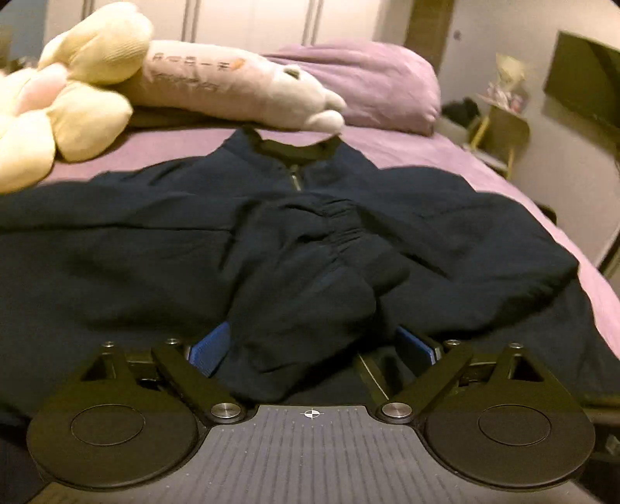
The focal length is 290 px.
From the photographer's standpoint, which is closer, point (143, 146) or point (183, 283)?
point (183, 283)

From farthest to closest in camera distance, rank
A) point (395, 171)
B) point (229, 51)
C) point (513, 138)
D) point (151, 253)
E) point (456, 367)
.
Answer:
point (513, 138) > point (229, 51) > point (395, 171) > point (151, 253) > point (456, 367)

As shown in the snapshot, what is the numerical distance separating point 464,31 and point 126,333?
3.120 m

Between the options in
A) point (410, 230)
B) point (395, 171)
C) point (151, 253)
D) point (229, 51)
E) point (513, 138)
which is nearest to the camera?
point (151, 253)

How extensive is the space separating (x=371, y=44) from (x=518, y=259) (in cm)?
70.2

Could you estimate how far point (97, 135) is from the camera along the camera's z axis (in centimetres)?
33.5

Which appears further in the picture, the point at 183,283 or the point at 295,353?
the point at 183,283

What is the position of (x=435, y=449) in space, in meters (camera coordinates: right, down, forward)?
(0.025, 0.040, 0.044)

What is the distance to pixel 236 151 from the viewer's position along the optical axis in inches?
11.62

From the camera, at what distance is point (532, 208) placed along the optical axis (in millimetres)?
464

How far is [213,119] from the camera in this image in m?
0.526

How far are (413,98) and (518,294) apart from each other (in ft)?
1.996

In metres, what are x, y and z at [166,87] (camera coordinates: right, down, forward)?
(-0.268, -0.307, 0.411)

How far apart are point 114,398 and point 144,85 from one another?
0.553m

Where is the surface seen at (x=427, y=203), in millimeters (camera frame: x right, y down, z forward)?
(129, -57, 296)

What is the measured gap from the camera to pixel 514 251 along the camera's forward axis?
0.234 m

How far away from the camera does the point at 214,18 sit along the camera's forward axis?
4.231 feet

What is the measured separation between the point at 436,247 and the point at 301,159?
0.678 feet

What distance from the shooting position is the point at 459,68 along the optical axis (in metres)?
1.982

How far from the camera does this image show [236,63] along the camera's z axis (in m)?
0.431

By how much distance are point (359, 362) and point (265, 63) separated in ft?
1.798

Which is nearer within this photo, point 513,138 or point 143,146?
point 143,146

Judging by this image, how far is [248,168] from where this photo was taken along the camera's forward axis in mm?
284
